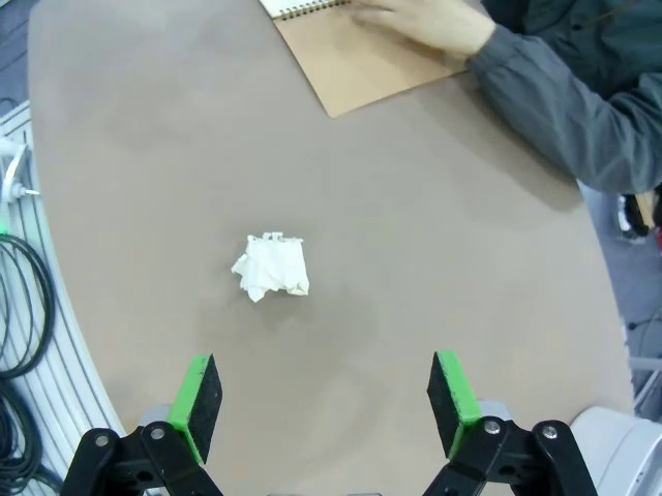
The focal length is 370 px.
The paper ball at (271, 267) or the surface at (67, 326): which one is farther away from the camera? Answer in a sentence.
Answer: My answer is the surface at (67, 326).
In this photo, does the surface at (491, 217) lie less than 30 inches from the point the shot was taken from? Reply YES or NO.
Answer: YES
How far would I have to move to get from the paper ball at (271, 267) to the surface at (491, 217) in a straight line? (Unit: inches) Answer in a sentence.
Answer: I'd say 9.4 inches.
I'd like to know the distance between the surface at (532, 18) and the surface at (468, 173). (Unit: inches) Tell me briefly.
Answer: Approximately 11.4 inches.
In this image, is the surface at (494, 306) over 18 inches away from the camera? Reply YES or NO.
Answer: NO
